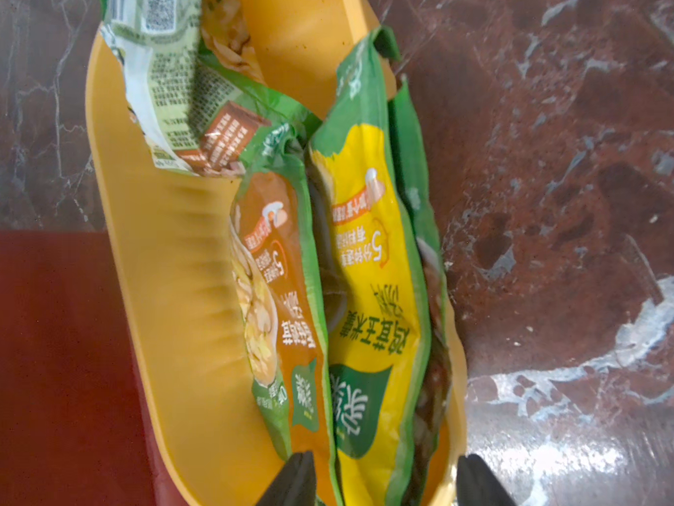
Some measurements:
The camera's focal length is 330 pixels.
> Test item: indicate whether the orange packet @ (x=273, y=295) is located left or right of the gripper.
Left.
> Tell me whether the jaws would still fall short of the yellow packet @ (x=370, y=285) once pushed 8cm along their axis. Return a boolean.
False
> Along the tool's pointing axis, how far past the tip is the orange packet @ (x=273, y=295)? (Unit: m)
About 0.063m.
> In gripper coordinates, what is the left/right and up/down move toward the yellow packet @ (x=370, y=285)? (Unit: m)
Left 0.005m, up 0.036m.
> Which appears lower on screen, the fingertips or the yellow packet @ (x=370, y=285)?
The fingertips.
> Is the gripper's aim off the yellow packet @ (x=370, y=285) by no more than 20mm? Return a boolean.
False
